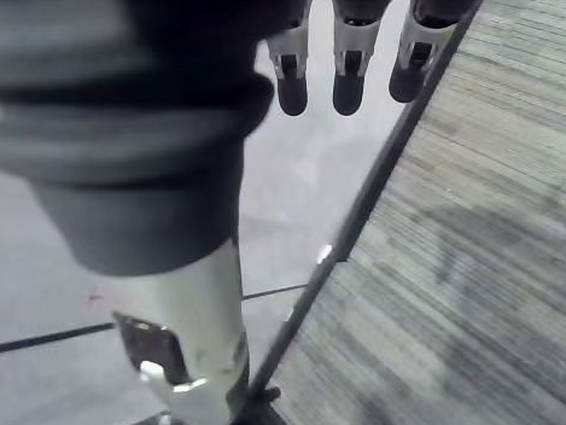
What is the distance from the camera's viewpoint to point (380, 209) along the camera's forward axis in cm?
69.5

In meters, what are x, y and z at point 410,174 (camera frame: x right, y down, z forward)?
(0.235, -0.072, 0.665)

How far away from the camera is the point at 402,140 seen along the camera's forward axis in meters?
0.670

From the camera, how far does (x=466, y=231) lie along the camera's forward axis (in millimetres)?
603

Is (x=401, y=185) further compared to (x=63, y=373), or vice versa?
(x=401, y=185)

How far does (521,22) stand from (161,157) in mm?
728

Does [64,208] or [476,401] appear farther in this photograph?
[476,401]

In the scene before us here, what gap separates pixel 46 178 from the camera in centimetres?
5.0

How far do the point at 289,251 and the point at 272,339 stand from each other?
0.226m

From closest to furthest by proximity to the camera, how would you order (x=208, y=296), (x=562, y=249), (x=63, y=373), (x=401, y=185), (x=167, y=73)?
(x=167, y=73) → (x=208, y=296) → (x=63, y=373) → (x=562, y=249) → (x=401, y=185)

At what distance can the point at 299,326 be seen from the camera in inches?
30.82

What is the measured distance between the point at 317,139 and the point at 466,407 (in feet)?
1.590

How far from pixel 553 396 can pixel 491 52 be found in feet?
1.776

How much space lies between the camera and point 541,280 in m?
0.538

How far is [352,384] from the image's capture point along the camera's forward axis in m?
0.701

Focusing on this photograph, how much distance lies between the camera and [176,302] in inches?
2.46

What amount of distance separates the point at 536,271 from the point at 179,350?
0.623 meters

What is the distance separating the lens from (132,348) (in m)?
0.069

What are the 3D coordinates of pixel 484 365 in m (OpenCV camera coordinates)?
(0.316, 0.239, 0.573)

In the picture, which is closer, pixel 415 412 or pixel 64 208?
pixel 64 208

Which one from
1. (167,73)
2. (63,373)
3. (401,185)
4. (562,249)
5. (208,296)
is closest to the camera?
(167,73)

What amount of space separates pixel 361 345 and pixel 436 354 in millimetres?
137

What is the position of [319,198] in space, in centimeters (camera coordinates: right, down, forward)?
(5.8, -2.4, 58.5)
